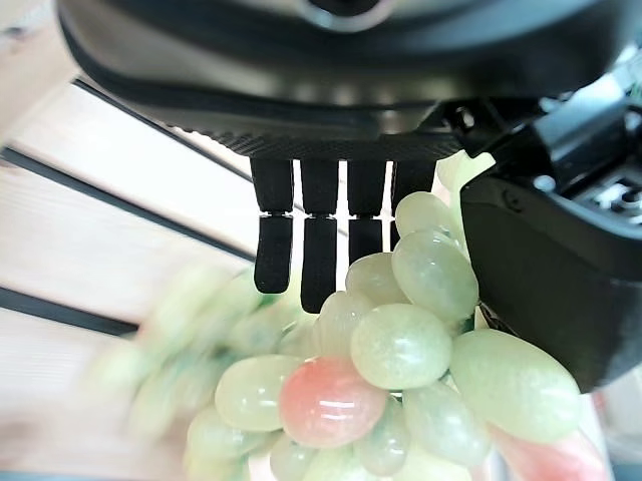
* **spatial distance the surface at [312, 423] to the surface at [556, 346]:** 2.3 inches
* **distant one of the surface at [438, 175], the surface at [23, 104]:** the surface at [23, 104]
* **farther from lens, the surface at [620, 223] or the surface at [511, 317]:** the surface at [511, 317]
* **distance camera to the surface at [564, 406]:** 2.5 inches
